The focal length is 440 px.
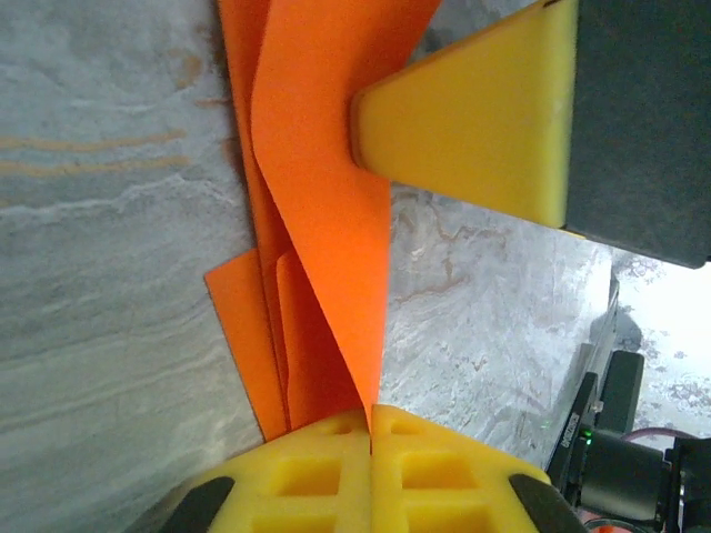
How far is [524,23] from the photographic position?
65 mm

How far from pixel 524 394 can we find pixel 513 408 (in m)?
0.020

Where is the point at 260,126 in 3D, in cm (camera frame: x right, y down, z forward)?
(-1.6, -2.2, 6.8)

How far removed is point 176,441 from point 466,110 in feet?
0.229

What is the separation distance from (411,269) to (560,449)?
298 millimetres

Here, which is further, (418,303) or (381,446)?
(418,303)

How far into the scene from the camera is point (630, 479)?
0.319 metres

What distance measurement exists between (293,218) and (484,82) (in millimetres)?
38

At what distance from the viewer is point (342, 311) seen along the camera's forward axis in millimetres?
87

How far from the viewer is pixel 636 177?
7.2cm

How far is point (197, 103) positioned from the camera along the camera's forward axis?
2.43 inches

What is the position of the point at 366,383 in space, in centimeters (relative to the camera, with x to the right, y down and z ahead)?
(0.1, 2.5, 9.2)

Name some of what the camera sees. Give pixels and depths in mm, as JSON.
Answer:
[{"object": "paper", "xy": [322, 166], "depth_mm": 80}]

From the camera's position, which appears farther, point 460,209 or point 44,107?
point 460,209

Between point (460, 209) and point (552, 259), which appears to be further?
point (552, 259)

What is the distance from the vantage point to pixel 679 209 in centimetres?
7.5

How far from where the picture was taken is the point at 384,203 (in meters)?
0.096

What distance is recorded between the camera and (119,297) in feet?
0.183
